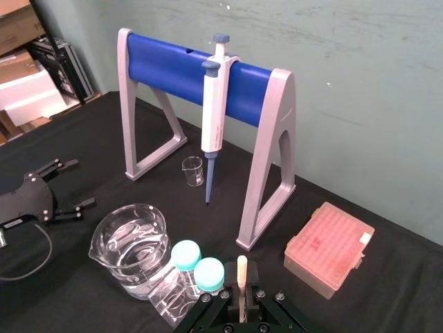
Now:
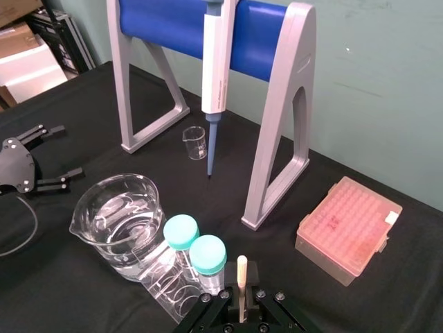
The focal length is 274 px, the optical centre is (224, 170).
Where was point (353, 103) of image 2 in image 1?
[335, 130]
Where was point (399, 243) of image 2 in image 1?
[373, 260]
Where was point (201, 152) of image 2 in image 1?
[198, 179]
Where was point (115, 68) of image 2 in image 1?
[122, 107]
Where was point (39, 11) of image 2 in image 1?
[40, 39]
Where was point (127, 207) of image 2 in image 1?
[136, 231]
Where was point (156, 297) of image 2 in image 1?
[161, 313]
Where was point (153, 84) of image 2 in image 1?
[152, 115]
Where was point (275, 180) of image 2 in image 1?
[266, 205]
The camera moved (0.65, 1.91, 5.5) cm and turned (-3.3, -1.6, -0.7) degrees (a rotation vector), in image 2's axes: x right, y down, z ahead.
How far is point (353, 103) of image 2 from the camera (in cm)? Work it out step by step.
Same point in image 1: (335, 130)
Lens distortion: small
Corrected for the turn = (335, 130) rotated by (3.3, 1.6, 0.7) degrees = (346, 115)
Shift in y = 115 - 103 = 12 px
Pixels from centre = 115 - 170 = -55 px
Depth = (focal length * move down - pixels from centre * move ahead) / shift = (274 * 1.91 - (-55) * 5.5) / 12 = (523.34 - (-302.5)) / 12 = 825.84 / 12 = 68.8 cm
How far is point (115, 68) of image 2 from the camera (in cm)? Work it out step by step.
Same point in image 1: (122, 107)
Lens distortion: small
Corrected for the turn = (122, 107) rotated by (3.3, 1.6, 0.7) degrees = (130, 90)
Shift in y = 90 - 68 = 22 px
Pixels from centre = 90 - 170 = -80 px
Depth = (focal length * move down - pixels from centre * move ahead) / shift = (274 * 1.91 - (-80) * 5.5) / 22 = (523.34 - (-440)) / 22 = 963.34 / 22 = 43.8 cm
